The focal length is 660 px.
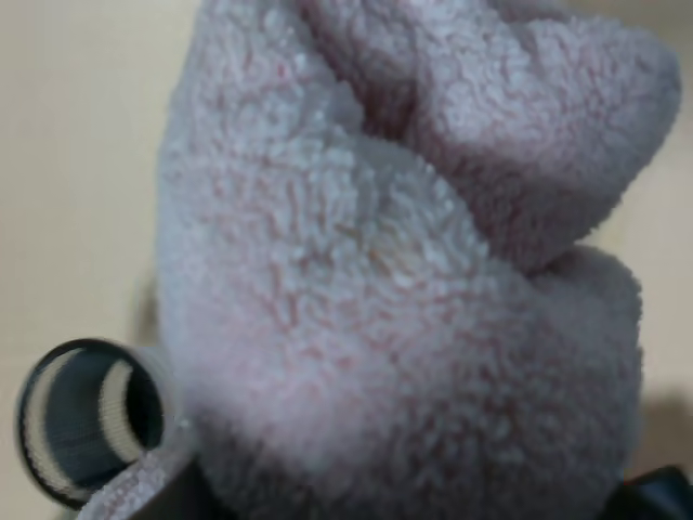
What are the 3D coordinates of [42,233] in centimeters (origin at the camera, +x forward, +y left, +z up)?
(50.3, 22.9, 1.8)

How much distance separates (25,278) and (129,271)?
0.092m

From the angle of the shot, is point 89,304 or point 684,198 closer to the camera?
point 684,198

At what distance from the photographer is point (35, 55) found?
20.19 inches

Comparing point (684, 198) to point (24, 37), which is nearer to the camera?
point (684, 198)

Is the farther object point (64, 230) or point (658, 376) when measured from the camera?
point (64, 230)

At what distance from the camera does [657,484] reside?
33.9 cm

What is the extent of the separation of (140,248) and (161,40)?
0.494 feet

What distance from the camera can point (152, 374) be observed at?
0.361 m

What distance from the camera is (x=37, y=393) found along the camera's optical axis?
373mm

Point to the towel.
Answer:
(412,272)

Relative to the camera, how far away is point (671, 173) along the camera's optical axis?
372 millimetres

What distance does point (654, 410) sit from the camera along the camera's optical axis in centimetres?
37.0

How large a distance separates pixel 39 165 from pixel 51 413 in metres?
0.213

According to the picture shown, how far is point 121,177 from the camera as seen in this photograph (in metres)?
0.484

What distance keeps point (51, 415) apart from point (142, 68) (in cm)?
25.0

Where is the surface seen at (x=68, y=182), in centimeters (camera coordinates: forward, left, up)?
(49.8, 20.7, 5.6)

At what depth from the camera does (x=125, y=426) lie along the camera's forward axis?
1.418 feet
